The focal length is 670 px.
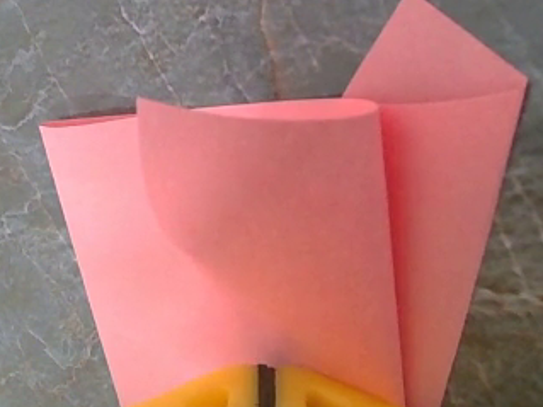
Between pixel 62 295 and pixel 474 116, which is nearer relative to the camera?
pixel 474 116

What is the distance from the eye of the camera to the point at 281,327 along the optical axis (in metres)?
0.09

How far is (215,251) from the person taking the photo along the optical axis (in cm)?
9.1

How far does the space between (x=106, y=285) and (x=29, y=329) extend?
0.04 m

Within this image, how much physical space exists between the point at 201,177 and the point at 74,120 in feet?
0.10

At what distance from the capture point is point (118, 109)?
9.7 cm

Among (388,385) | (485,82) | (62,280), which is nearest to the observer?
(485,82)

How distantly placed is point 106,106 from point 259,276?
0.04 meters

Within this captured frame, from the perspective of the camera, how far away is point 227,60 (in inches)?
3.17

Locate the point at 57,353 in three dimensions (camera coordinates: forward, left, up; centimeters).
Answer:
(13.7, 4.3, -3.0)

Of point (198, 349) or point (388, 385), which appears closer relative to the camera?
point (388, 385)

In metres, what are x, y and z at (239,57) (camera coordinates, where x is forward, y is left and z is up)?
(0.079, 0.004, 0.018)

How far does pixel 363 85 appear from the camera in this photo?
0.07m

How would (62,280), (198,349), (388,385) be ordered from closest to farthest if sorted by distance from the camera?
(388,385) → (198,349) → (62,280)

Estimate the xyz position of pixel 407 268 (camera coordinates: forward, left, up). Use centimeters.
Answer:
(7.4, -1.5, -0.7)

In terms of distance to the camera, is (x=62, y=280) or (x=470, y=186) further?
(x=62, y=280)

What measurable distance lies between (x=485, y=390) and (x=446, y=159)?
27 mm

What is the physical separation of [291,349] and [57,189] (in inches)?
2.07

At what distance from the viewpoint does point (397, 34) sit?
65mm

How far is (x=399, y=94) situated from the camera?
0.07 meters

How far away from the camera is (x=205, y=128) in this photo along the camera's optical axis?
84 mm

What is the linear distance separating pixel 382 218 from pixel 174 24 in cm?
3.6

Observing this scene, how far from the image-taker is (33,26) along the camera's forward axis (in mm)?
103
